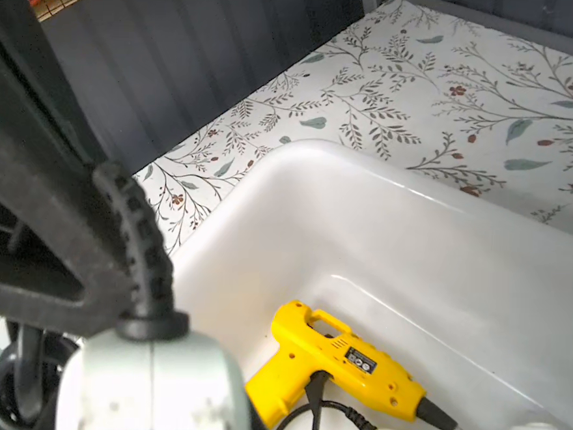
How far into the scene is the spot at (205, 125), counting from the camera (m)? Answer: It's roughly 0.666 m from the lens.
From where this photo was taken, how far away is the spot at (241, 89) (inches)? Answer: 26.3 in, roughly.
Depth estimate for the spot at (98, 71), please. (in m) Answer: I'd estimate 0.521 m.
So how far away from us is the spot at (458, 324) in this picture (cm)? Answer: 38.6 cm from the camera.
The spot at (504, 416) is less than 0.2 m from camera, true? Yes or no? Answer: No.
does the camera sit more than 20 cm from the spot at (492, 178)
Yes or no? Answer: Yes.
